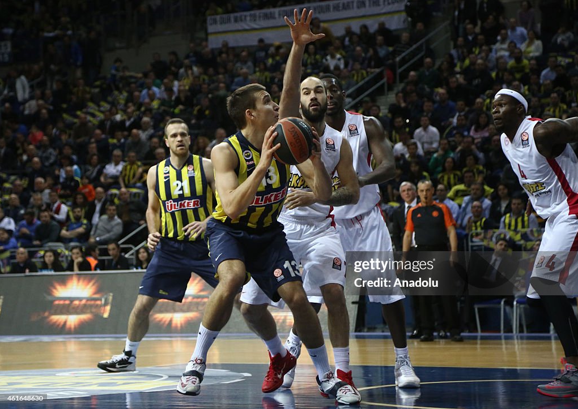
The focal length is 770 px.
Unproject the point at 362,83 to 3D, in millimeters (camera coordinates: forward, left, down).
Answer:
(17235, -1653, -2711)

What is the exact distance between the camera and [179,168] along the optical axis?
709 centimetres

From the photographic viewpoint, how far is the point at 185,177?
7.04m

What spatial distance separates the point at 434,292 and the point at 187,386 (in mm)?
6465

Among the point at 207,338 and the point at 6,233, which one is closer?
the point at 207,338

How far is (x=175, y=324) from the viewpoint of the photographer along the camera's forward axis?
1241cm

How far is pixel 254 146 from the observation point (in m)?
4.96

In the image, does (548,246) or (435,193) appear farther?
(435,193)

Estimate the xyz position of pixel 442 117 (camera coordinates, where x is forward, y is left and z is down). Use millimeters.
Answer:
(15180, -3018, -1718)

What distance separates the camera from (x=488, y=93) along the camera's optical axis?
49.1ft

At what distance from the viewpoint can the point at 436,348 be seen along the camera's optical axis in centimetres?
907

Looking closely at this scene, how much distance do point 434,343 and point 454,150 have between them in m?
4.96

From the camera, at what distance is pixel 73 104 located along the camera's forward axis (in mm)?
21407

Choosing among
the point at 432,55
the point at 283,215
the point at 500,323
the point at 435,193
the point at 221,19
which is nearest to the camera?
the point at 283,215

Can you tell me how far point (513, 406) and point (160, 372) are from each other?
341 cm

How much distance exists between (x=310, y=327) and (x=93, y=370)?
303cm

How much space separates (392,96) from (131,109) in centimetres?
653

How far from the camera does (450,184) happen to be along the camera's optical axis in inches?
519

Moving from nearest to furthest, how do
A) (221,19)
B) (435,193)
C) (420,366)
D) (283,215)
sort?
1. (283,215)
2. (420,366)
3. (435,193)
4. (221,19)

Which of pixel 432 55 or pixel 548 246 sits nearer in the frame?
pixel 548 246

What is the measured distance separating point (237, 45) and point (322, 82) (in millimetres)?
16136

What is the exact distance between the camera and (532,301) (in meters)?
5.91

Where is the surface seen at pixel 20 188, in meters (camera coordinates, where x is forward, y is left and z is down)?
(17.70, 6.16, -0.38)
